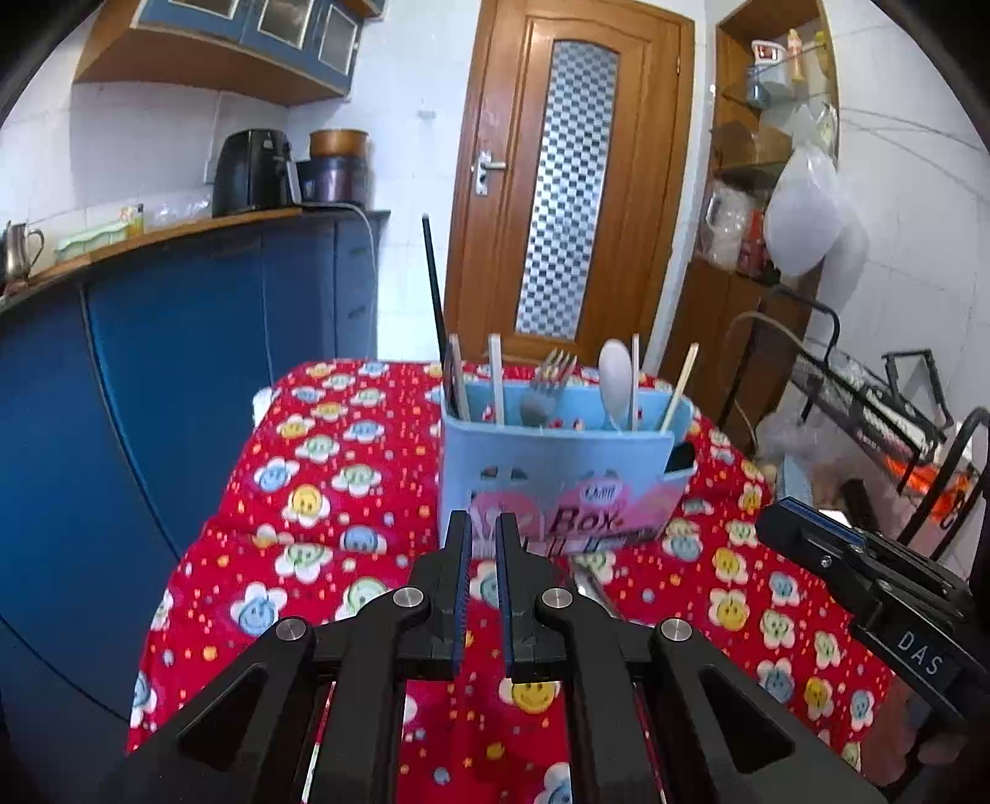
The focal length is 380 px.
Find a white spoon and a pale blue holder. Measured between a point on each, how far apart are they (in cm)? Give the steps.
White spoon: pixel (613, 359), depth ≈ 26.1 cm
Pale blue holder: pixel (596, 487), depth ≈ 23.5 cm
Offset in the image plane ≈ 8.9 cm
Depth offset = 26.1 - 23.5 = 2.6 cm
Total distance = √(offset in the image plane² + depth offset²) = √(8.9² + 2.6²) = 9.3 cm
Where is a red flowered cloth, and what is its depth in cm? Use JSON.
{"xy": [325, 520], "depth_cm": 27.6}
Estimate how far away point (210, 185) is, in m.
0.851
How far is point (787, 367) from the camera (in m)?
0.644
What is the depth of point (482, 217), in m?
1.293
